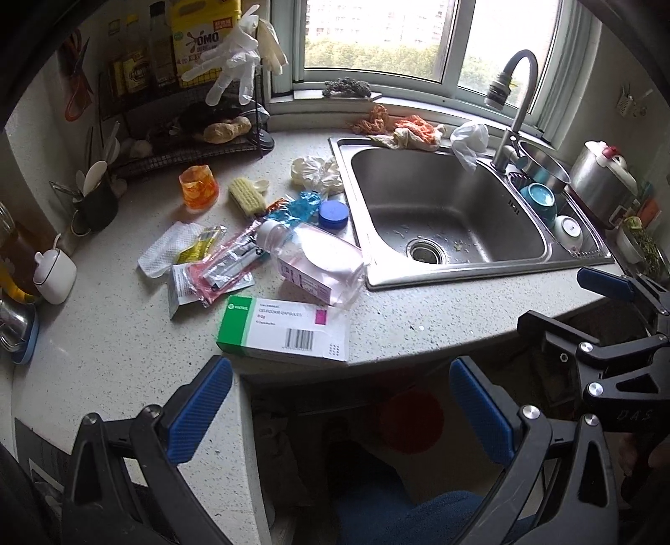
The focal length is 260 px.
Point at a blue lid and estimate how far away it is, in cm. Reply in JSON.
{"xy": [334, 214], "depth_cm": 34.1}
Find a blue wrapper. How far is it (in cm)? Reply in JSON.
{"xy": [297, 208], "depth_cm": 34.1}
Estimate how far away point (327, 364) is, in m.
0.241
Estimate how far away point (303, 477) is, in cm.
69.9
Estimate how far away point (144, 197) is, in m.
0.384
